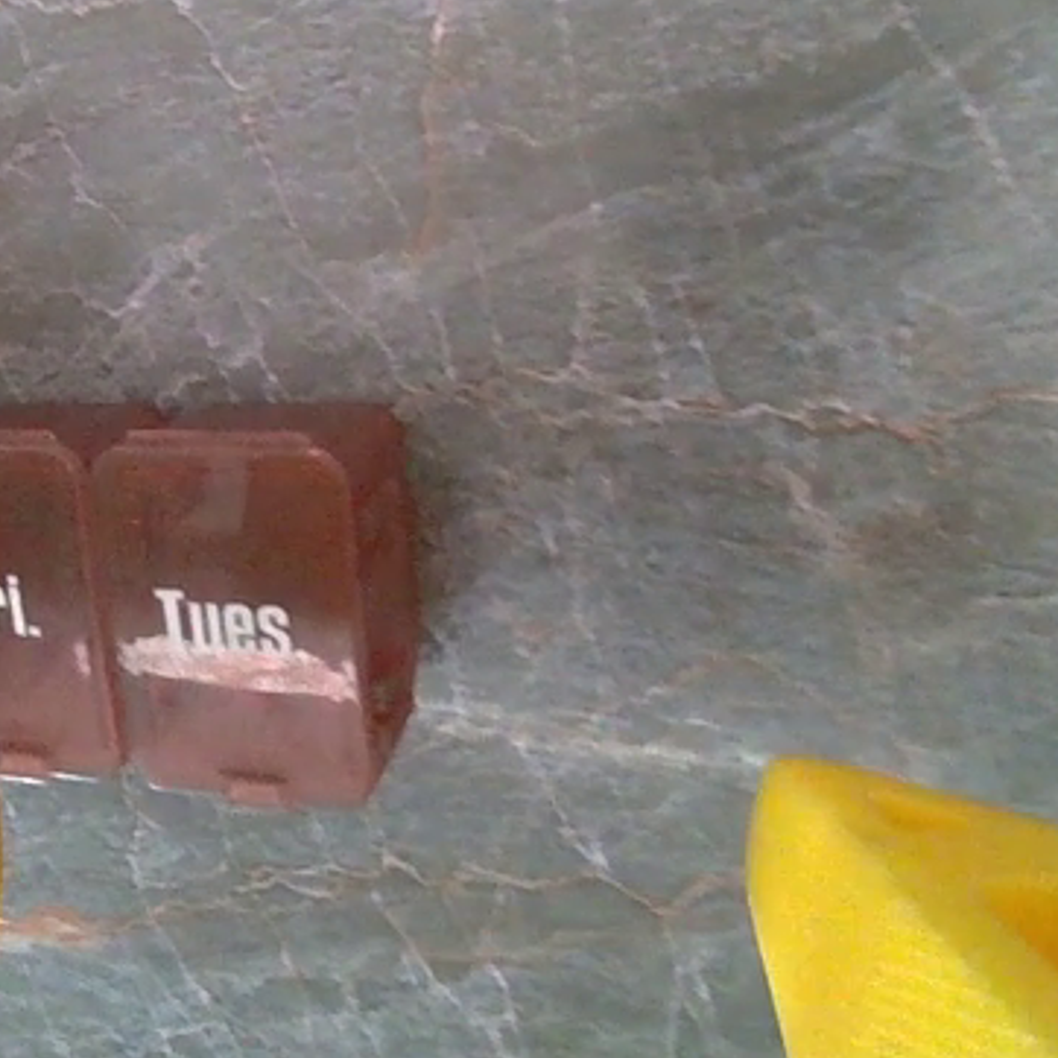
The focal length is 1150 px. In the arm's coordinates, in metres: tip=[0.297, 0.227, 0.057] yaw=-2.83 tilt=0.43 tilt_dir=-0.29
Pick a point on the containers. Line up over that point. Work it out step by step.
Containers: at (71, 600)
Going straight down, the gripper lands at: (498, 622)
Offset right in the image: about -0.040 m
Offset up in the image: about 0.007 m
Image right, in the arm's axes = (cos(yaw), sin(yaw)) = (cos(-2.83), sin(-2.83)) = (-0.952, -0.307)
Image up, in the arm's axes = (-sin(yaw), cos(yaw)) = (0.307, -0.952)
Move = offset right * image right + offset up * image up = -0.040 * (-0.952, -0.307) + 0.007 * (0.307, -0.952) = (0.040, 0.006) m
Goal = tip + move = (0.297, 0.227) + (0.040, 0.006) = (0.337, 0.233) m
Length of the move = sqrt(0.040^2 + 0.006^2) = 0.040 m
Already lined up (within 0.02 m)? 0.040 >= 0.02, so no
